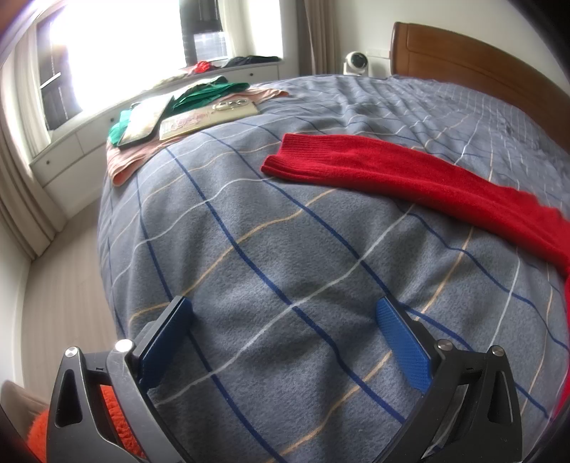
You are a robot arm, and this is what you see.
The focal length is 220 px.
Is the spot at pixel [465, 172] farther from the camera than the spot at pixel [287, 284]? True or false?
True.
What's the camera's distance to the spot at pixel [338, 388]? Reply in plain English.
I'd estimate 6.7 cm.
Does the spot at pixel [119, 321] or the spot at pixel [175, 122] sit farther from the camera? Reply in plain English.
The spot at pixel [175, 122] is the more distant one.
